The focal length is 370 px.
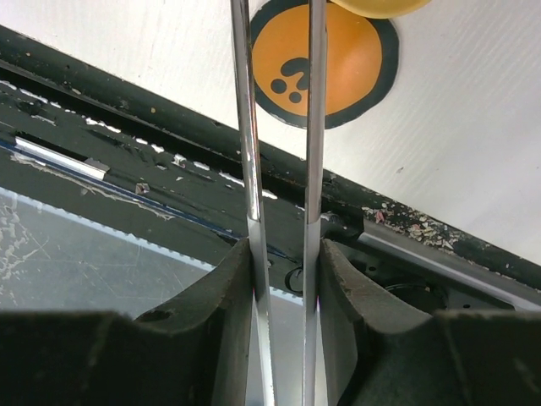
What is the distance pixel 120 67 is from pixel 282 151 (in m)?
0.118

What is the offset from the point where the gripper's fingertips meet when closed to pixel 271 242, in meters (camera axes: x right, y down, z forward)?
(-0.005, 0.017, 0.171)

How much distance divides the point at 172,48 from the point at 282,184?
12.3 cm

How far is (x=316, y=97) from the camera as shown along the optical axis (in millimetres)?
129

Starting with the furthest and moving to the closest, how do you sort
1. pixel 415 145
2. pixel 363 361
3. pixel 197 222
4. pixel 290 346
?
pixel 290 346, pixel 197 222, pixel 415 145, pixel 363 361

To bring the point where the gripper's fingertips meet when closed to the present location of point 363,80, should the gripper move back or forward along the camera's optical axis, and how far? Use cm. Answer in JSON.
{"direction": "forward", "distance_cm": 6.1}

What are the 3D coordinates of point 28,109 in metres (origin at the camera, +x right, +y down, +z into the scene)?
(-0.174, -0.067, 0.271)

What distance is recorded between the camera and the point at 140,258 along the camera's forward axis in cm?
37.3

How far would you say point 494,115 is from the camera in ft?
0.688

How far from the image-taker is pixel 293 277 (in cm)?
32.4

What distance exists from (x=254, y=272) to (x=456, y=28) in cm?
16.1

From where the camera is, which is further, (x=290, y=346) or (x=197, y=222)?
(x=290, y=346)

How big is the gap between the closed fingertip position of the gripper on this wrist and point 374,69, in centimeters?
12.0

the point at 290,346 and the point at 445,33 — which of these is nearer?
the point at 445,33

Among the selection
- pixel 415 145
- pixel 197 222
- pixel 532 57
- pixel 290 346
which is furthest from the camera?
pixel 290 346

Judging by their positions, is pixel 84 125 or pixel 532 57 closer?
pixel 532 57

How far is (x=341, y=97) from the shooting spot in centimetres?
21.9

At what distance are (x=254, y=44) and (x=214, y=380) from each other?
0.614 ft

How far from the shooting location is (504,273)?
12.65 inches

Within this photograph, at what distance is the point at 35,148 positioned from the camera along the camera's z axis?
29.6 cm

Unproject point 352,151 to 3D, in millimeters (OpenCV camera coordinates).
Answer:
(56, -35, 247)

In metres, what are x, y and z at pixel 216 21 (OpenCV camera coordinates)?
(-0.030, -0.101, 0.205)

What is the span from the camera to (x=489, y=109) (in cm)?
20.8

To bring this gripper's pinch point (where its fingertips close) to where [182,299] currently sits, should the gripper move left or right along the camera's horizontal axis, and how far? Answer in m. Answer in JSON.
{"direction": "left", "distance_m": 0.027}

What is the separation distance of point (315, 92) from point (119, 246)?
299 millimetres

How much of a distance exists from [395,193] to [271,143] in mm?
97

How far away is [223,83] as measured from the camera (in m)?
0.230
